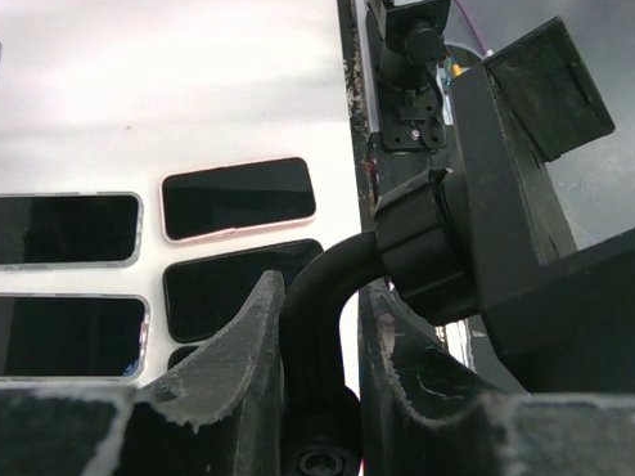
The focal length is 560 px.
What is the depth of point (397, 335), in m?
0.099
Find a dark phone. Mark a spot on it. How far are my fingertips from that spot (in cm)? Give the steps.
Where the fingertips would meet: pixel (324, 283), depth ≈ 14.9 cm
Dark phone: pixel (40, 335), depth ≈ 48.2 cm
Forward = object depth - fingertip depth = 48.2 - 14.9 = 33.3 cm
Right of the fingertips ≈ -25.2 cm
Down from the fingertips ≈ 8.7 cm
Straight-line distance = √(forward² + right² + down²) = √(33.3² + (-25.2)² + 8.7²) = 42.7 cm
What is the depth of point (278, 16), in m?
0.667
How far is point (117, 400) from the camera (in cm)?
3.4
